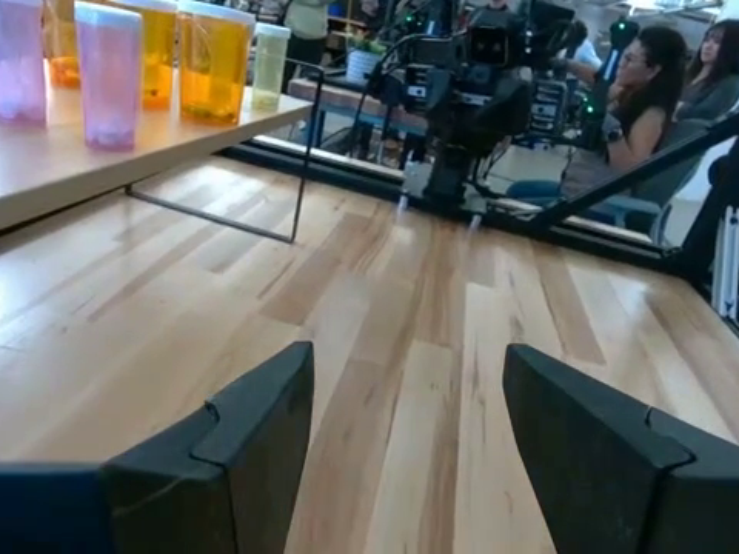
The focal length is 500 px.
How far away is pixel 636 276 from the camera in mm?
685

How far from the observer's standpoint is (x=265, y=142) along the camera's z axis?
0.832m

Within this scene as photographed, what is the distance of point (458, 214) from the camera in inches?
28.59

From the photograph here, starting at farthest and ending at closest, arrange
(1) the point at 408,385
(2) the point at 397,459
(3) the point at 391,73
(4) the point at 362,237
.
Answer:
(3) the point at 391,73, (4) the point at 362,237, (1) the point at 408,385, (2) the point at 397,459

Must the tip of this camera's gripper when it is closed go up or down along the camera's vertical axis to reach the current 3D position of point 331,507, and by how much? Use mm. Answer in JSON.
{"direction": "down", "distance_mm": 102}

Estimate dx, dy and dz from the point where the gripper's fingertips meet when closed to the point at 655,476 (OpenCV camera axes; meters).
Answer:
(0.024, 0.004, -0.049)

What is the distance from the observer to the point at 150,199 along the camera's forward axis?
22.38 inches

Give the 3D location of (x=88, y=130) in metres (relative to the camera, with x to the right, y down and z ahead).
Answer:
(-0.136, -0.071, 0.242)

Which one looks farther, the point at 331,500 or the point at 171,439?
the point at 331,500

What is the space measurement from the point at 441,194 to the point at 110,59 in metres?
0.559

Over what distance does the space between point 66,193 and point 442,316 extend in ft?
1.103

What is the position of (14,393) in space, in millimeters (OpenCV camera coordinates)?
(-205, 67, 286)

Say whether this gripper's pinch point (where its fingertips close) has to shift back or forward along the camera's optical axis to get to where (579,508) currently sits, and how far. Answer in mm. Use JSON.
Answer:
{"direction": "back", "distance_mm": 33}

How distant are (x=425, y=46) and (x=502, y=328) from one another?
1.191 feet

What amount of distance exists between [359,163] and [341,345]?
1.654 ft

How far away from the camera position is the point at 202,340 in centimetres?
36.3

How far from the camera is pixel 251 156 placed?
2.534 ft

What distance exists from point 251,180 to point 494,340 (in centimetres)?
42.6

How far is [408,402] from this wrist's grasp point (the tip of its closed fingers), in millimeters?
251

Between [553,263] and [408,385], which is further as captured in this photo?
[553,263]

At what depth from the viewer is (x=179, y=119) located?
32.7 cm

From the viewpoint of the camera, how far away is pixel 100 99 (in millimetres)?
233

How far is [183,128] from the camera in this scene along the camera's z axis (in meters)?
0.310

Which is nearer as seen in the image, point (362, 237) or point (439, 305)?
point (439, 305)

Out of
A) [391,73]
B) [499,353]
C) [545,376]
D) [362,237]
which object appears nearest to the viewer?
[545,376]

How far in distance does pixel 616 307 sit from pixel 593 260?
0.145m

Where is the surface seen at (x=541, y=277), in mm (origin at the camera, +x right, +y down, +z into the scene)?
(210, 1, 608)
